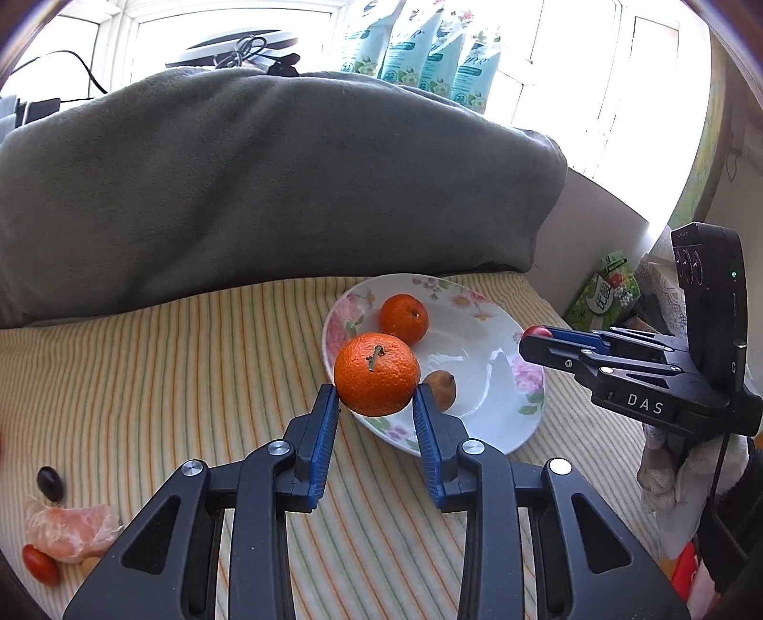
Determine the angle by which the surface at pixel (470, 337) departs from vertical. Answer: 57°
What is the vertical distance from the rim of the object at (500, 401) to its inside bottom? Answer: 1.1 inches
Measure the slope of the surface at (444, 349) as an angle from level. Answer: 2°
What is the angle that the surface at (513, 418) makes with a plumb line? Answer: 57°
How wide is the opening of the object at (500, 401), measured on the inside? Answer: 6.5 inches
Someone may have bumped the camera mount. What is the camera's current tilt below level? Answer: 41°
